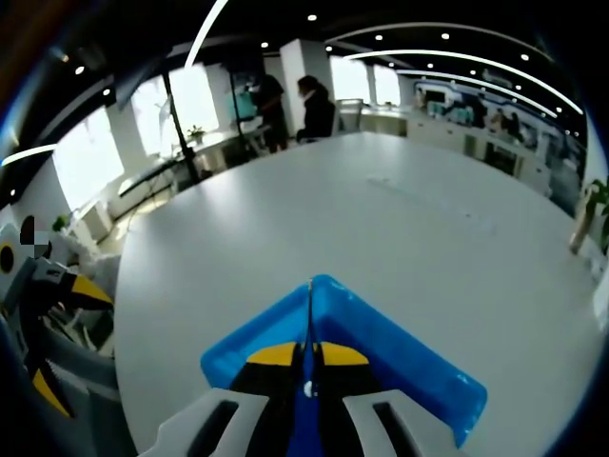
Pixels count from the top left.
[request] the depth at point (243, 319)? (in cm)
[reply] 19.8 cm.
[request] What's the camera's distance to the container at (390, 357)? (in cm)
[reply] 13.1 cm.
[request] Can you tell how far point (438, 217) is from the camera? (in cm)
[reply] 29.4 cm.
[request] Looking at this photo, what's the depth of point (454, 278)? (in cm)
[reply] 19.7 cm.
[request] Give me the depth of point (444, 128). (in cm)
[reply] 156.6 cm.
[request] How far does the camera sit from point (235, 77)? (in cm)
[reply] 123.2 cm.
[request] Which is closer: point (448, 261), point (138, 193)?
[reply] Point (448, 261).
